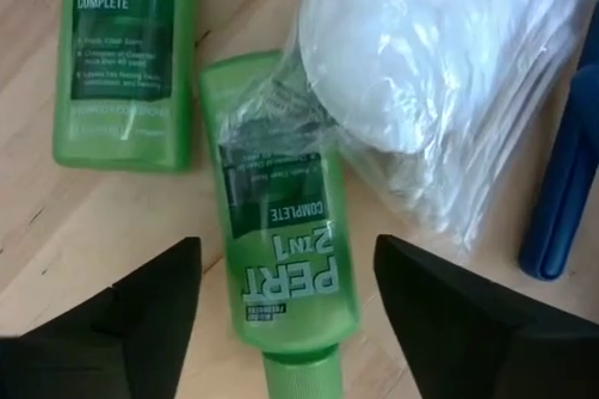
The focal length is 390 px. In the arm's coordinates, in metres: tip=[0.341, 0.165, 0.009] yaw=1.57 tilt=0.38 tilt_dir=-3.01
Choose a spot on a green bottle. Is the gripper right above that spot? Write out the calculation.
Green bottle: at (279, 231)
Spot straight below the gripper: (296, 258)
Offset right in the picture ≈ -0.005 m
Offset up in the picture ≈ 0.008 m
Picture right, in the arm's axes = (cos(yaw), sin(yaw)) = (cos(1.57), sin(1.57)) = (0.001, 1.000)
Picture up, in the arm's axes = (-sin(yaw), cos(yaw)) = (-1.000, 0.001)
Move = offset right × picture right + offset up × picture up = -0.005 × (0.001, 1.000) + 0.008 × (-1.000, 0.001) = (-0.008, -0.005) m
Target = tip + move = (0.341, 0.165) + (-0.008, -0.005) = (0.333, 0.160) m
Length of the move = √((-0.008)² + (-0.005)²) = 0.009 m
Lined up (within 0.02 m)? 0.009 < 0.02, so yes
